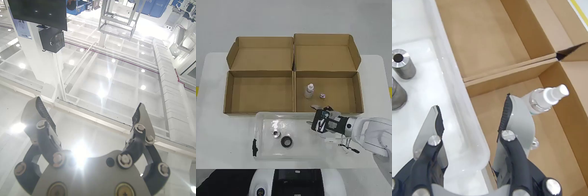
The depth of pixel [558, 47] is 12.6 in.
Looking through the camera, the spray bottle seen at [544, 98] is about 7.8 in away.
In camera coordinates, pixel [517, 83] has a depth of 12.9 in.
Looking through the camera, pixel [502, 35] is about 14.0 in away.
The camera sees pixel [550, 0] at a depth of 18.5 in.
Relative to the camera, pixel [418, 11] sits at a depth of 9.5 in.
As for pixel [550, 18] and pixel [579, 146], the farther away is pixel [550, 18].
